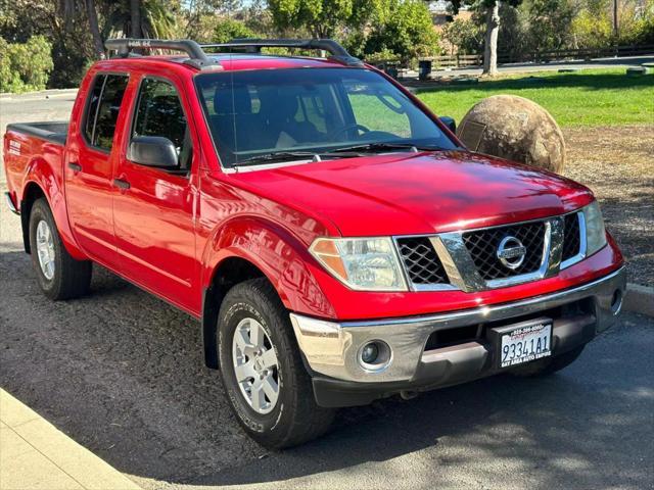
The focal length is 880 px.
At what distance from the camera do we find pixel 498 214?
4184 mm

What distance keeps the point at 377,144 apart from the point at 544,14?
2610 inches

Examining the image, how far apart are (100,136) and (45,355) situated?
5.13 ft

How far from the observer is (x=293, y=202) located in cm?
425

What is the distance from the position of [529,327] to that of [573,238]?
0.66m

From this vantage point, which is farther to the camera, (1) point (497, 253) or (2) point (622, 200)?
(2) point (622, 200)

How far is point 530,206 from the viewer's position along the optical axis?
4.33 m

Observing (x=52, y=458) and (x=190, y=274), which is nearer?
(x=52, y=458)

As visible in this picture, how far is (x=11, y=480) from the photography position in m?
3.92

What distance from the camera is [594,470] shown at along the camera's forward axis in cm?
420

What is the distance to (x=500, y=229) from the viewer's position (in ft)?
13.8

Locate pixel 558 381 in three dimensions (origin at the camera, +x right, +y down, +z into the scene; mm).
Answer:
(1405, 828, 5355)

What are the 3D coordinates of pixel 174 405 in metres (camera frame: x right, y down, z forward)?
(-0.88, 0.93, 5.11)

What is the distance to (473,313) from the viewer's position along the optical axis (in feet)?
13.2

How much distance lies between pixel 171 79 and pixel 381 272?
87.1 inches

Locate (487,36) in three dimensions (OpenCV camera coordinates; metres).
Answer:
(7.31, -9.49, 40.06)

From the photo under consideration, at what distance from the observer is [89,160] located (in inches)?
243

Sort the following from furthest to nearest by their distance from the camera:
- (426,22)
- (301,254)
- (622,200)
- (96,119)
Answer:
1. (426,22)
2. (622,200)
3. (96,119)
4. (301,254)

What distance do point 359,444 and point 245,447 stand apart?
0.59 metres

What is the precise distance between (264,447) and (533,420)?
4.87ft

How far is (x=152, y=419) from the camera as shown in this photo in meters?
4.92

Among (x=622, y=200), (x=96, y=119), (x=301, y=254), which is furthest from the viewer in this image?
(x=622, y=200)
